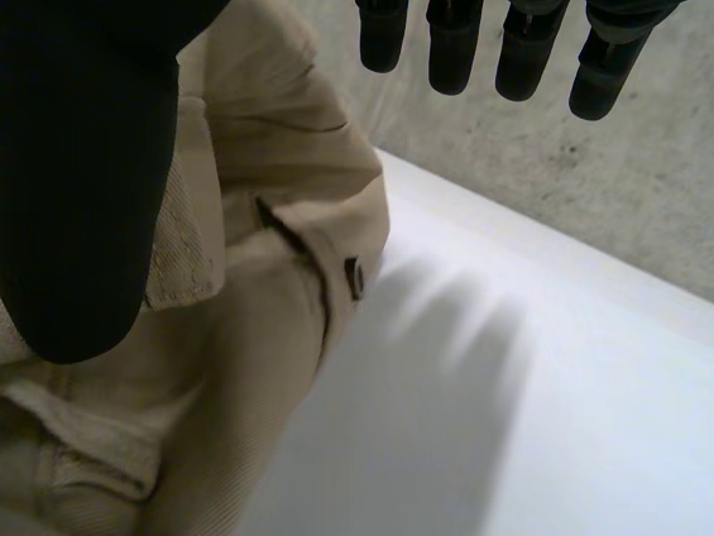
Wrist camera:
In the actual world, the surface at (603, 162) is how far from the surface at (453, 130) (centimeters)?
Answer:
15.3 centimetres
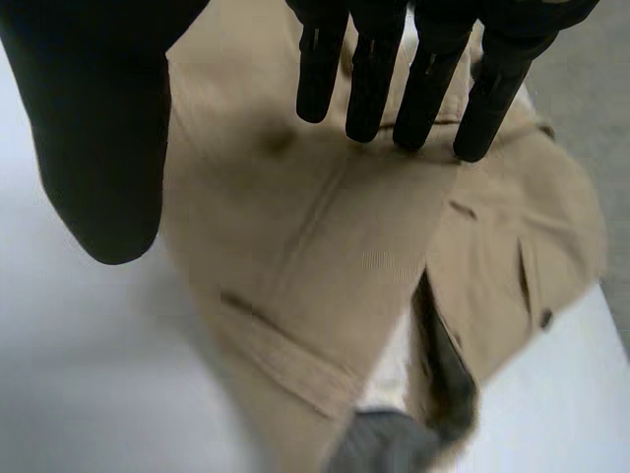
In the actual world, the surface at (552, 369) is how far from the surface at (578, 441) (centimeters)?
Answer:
6.0 centimetres
